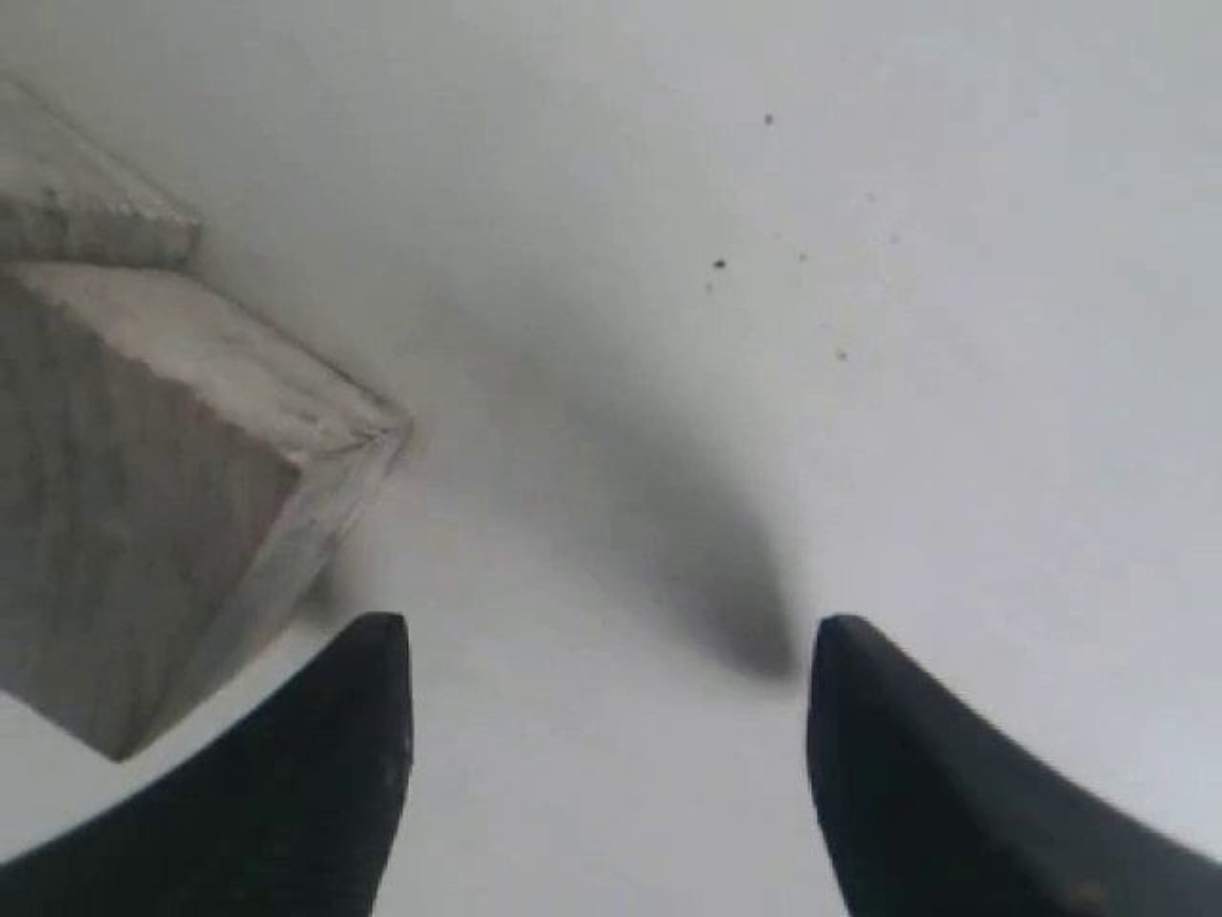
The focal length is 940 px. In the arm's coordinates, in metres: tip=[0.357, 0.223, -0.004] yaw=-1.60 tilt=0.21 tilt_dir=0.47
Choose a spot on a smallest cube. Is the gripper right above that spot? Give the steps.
Smallest cube: at (165, 495)
Going straight down, the gripper lands at: (616, 618)
Error right in the picture ≈ -0.044 m
Error up in the picture ≈ 0.027 m
Picture right, in the arm's axes = (cos(yaw), sin(yaw)) = (cos(-1.60), sin(-1.60)) = (-0.029, -1.000)
Picture up, in the arm's axes = (-sin(yaw), cos(yaw)) = (1.000, -0.029)
Move = error right × picture right + error up × picture up = -0.044 × (-0.029, -1.000) + 0.027 × (1.000, -0.029) = (0.028, 0.043) m
Target = tip + move = (0.357, 0.223) + (0.028, 0.043) = (0.385, 0.266) m
Distance to move = √(0.028² + 0.043²) = 0.051 m
Lined up (within 0.02 m)? 0.051 ≥ 0.02, so no
